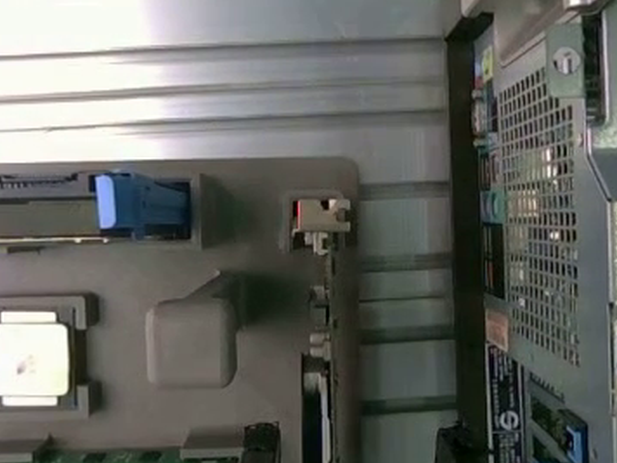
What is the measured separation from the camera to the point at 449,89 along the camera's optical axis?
35.7 centimetres

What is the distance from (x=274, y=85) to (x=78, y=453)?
8.83 inches

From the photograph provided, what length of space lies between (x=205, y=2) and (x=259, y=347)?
191 millimetres

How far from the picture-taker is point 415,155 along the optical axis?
37.6cm

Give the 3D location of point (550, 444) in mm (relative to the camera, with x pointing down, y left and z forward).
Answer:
(101, -115, 319)

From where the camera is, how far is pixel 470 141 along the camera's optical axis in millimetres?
357

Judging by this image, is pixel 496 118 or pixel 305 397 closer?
pixel 305 397

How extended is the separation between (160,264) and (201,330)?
0.148 meters

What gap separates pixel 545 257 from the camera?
267 mm

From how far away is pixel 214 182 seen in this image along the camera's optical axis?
370mm

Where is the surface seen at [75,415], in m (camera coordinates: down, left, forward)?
(0.097, 0.122, 0.361)

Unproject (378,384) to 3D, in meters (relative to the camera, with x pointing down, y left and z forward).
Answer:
(0.085, -0.039, 0.380)

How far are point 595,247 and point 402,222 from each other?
165 millimetres

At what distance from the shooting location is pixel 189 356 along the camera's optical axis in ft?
0.759

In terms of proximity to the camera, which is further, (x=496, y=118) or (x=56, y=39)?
(x=56, y=39)

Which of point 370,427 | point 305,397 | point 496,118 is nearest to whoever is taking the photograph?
point 305,397

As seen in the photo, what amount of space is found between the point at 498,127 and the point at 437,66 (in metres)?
0.070

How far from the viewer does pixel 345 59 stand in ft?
1.232

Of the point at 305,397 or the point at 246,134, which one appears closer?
the point at 305,397

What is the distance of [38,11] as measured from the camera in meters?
0.377

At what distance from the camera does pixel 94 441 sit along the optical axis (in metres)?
0.372

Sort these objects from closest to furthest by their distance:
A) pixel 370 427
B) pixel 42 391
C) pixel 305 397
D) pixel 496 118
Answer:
pixel 305 397 → pixel 496 118 → pixel 42 391 → pixel 370 427

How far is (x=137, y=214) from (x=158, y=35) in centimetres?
17.9
